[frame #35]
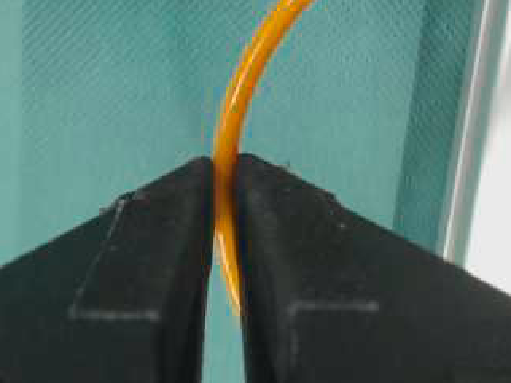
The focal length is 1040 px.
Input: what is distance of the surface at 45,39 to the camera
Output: 213mm.
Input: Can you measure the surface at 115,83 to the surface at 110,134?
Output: 12mm.
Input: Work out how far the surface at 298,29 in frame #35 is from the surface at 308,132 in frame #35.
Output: 22mm.
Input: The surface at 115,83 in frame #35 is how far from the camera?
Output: 217mm.
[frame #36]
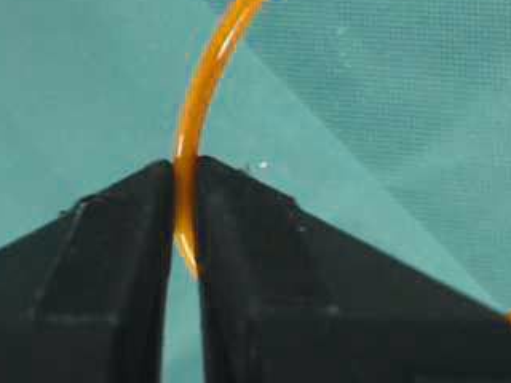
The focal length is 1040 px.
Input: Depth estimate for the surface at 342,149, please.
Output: 295mm.
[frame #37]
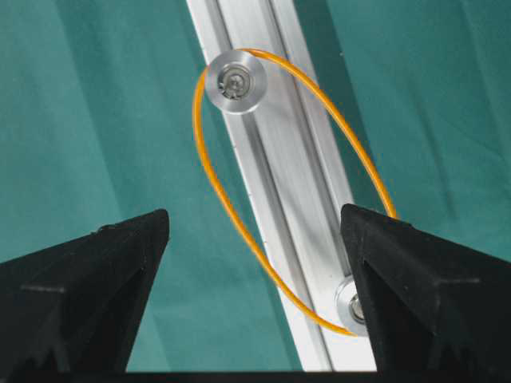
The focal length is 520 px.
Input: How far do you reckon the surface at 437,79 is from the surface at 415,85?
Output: 14mm.
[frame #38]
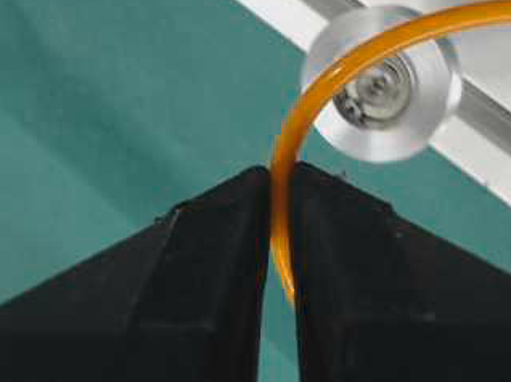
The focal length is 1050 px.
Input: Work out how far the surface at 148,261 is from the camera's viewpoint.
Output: 103mm.
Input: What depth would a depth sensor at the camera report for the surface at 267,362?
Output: 313mm.
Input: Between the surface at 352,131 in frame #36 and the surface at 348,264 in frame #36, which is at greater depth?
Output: The surface at 352,131 in frame #36.
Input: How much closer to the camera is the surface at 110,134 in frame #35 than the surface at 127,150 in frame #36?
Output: 94mm.
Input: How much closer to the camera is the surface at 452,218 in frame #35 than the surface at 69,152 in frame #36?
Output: 109mm.
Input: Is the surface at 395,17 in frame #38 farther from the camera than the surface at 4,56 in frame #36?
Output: No.
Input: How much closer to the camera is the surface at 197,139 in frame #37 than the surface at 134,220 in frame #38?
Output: 44mm.
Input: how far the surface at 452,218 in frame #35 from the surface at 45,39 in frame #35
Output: 92mm.
